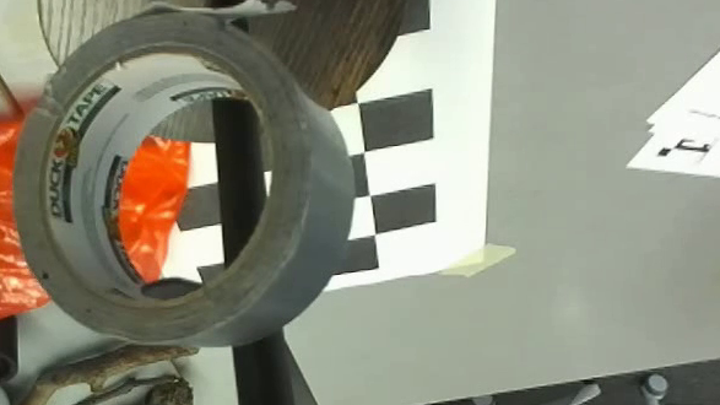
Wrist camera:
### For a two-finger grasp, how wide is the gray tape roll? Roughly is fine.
108 millimetres

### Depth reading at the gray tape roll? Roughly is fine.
284 millimetres

